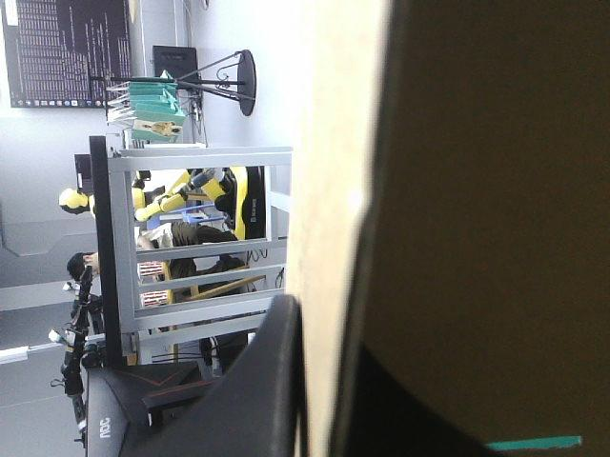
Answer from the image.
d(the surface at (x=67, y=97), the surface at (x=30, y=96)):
34.9 centimetres
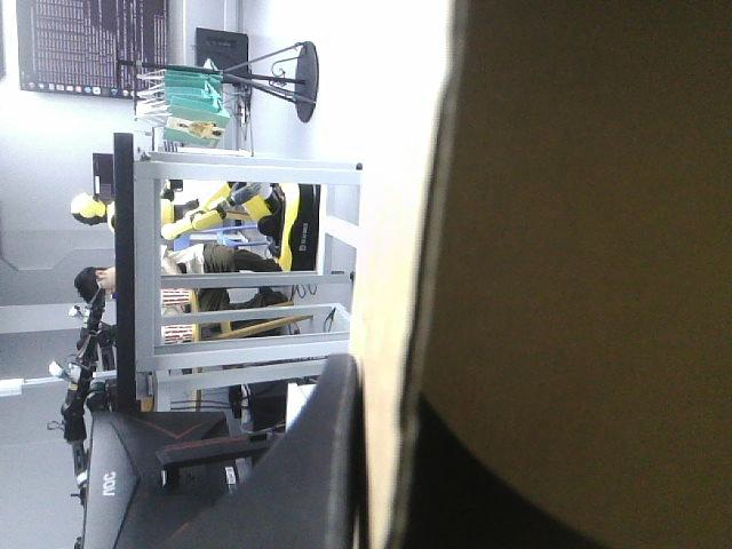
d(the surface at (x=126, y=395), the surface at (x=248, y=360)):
44.5 centimetres
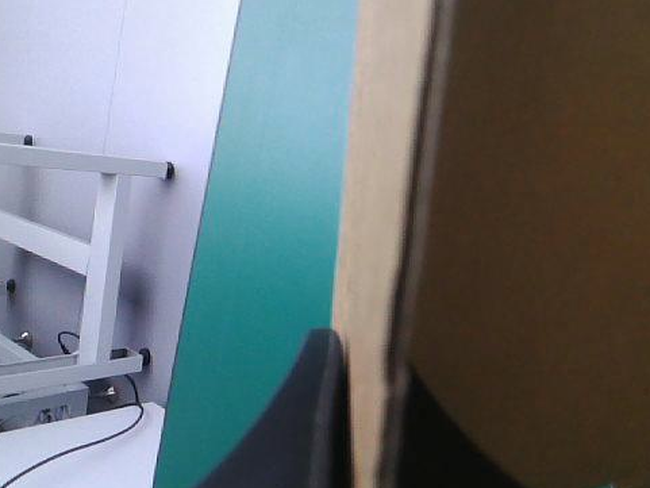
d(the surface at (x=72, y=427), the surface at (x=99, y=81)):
122.8 centimetres
